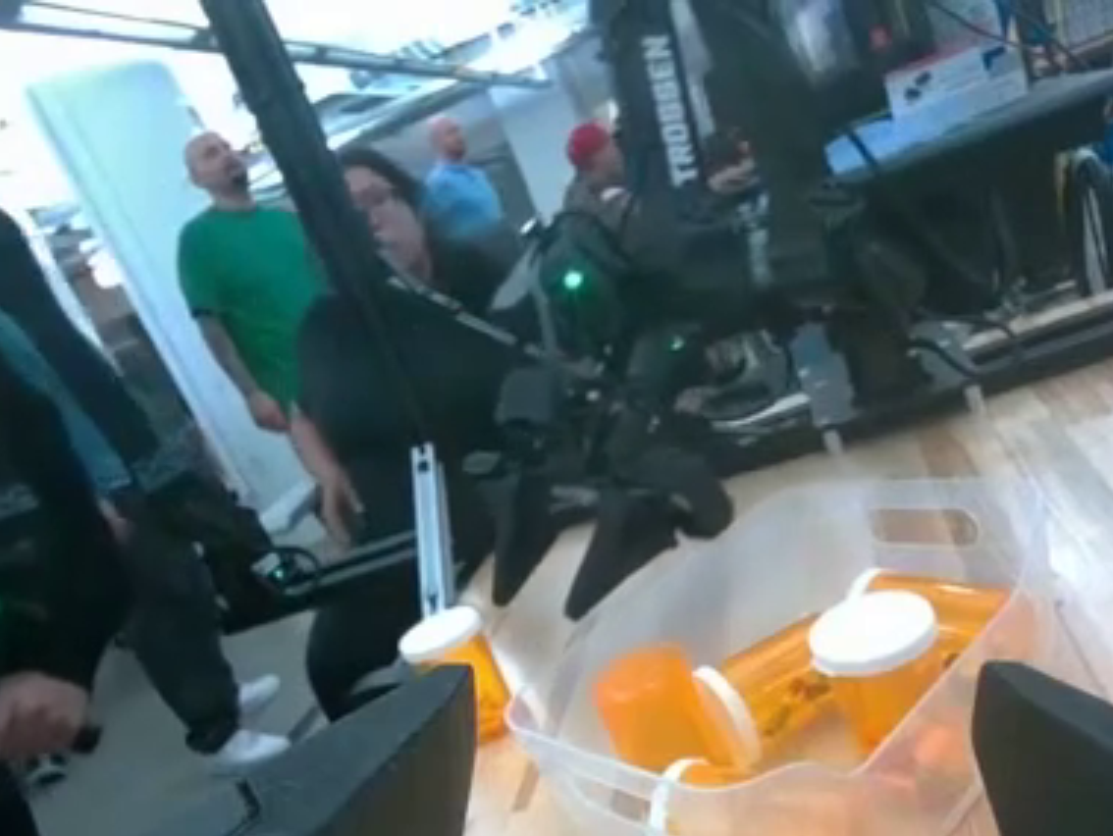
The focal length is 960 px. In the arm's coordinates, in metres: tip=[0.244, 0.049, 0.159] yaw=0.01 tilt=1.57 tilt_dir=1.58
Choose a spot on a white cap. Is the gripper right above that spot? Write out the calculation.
White cap: pixel (446, 631)
Where the gripper would land: below the picture
Gap right in the picture ~ -0.160 m
Gap up in the picture ~ 0.363 m
Picture right, in the arm's axes = (cos(yaw), sin(yaw)) = (cos(0.01), sin(0.01)) = (1.000, 0.010)
Picture up, in the arm's axes = (-sin(yaw), cos(yaw)) = (-0.010, 1.000)
Move = gap right * picture right + gap up * picture up = -0.160 * (1.000, 0.010) + 0.363 * (-0.010, 1.000) = (-0.164, 0.361) m
Goal = tip + move = (0.244, 0.049) + (-0.164, 0.361) = (0.080, 0.410) m
Length of the move = sqrt((-0.164)**2 + 0.361**2) = 0.397 m
Lined up (within 0.02 m)? 0.397 >= 0.02, so no
